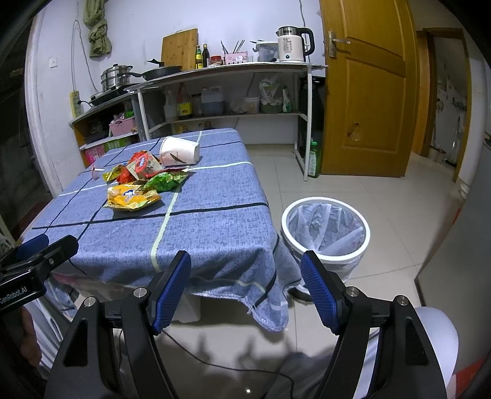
- Estimate the offset from the camera to the green wrapper in inches, expressed along x right, y down, z forward.
= -5.5, -1.7, 12.2
